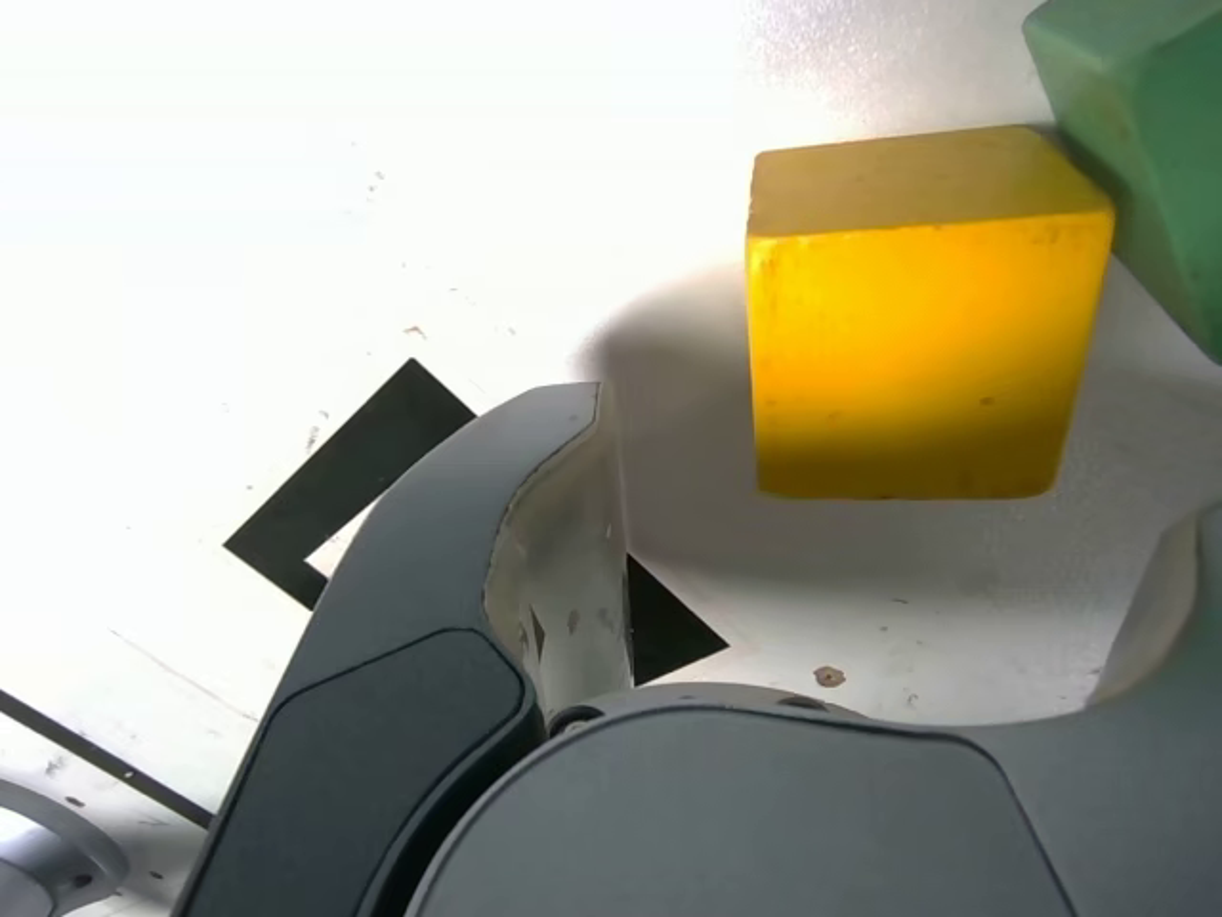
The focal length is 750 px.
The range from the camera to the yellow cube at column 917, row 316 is 9 centimetres.
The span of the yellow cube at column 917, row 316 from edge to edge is 4 centimetres.
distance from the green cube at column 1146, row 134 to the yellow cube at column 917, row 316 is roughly 3 centimetres
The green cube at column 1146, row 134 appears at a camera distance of 7 centimetres.
